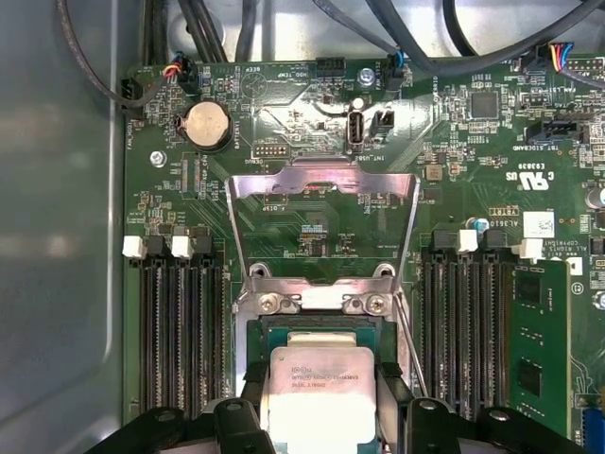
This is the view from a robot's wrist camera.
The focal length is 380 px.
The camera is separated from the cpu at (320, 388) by 14.9 cm.
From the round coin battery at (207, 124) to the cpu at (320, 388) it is 12.1 cm.
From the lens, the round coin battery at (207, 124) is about 16.5 cm away.
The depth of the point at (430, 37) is 17.9 cm.
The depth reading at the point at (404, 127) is 16.6 cm.
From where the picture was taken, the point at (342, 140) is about 16.7 cm away.
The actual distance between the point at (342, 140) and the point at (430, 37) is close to 7.0 cm.
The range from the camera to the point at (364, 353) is 15.1 cm.
